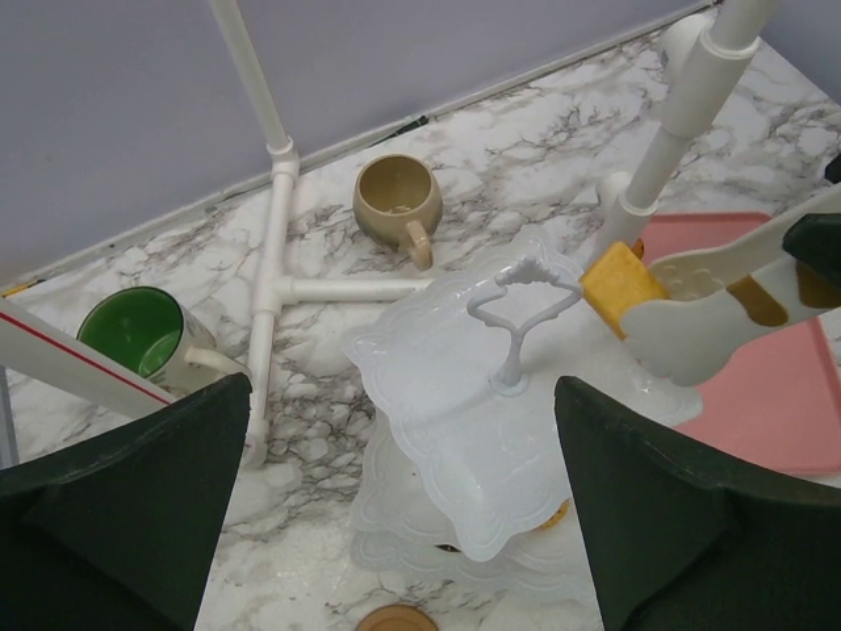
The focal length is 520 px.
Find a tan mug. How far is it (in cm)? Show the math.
Location: (396, 217)
Opposite edges: (389, 246), (407, 155)
Apparent span = sqrt((407 - 389)**2 + (246 - 155)**2) = 93 px
True span ~ 10.5 cm
Depth = focal length * true span / apparent span = 520 * 10.5 / 93 = 58.7 cm
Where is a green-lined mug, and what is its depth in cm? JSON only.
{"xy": [138, 327], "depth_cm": 52.0}
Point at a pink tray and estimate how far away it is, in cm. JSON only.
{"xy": [772, 406], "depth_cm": 53.1}
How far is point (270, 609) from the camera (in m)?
0.477
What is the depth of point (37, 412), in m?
0.564
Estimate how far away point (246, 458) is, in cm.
49.6
